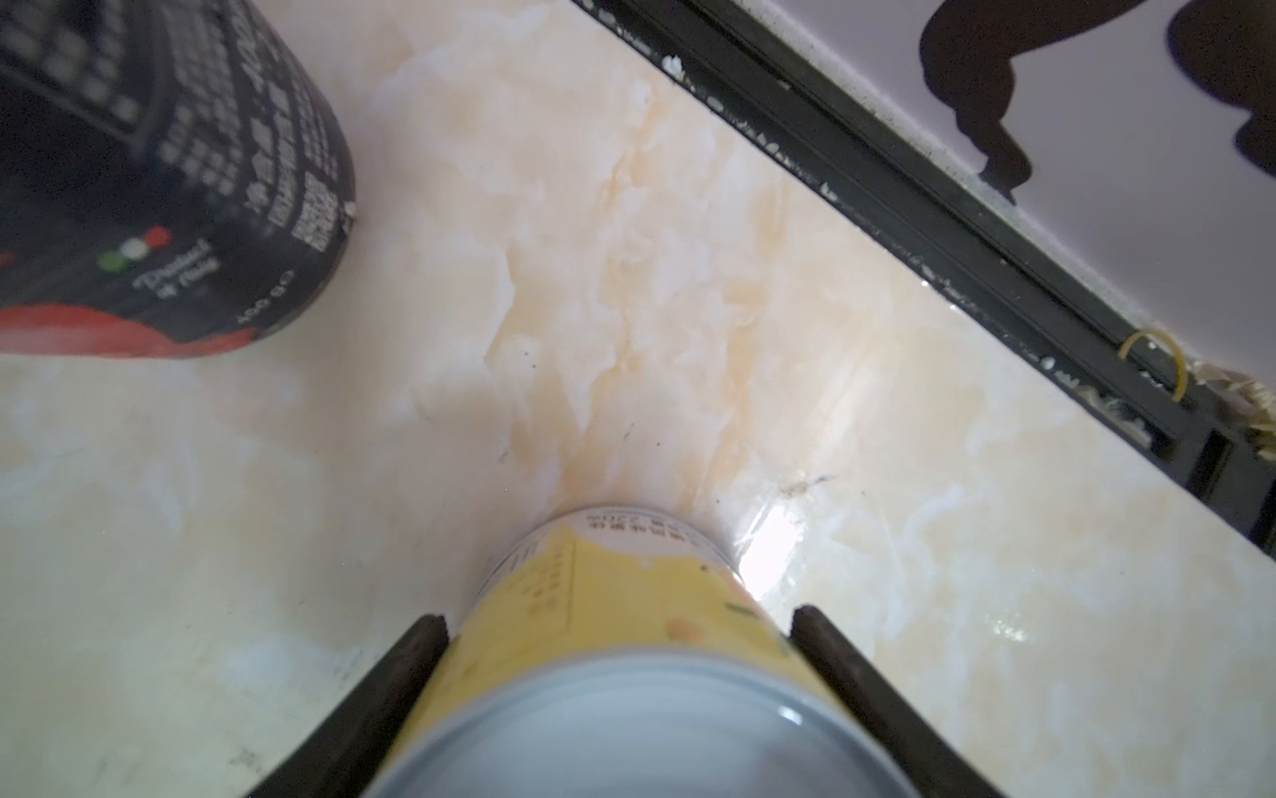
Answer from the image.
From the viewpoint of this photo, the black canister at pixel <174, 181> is 0.06 m away.
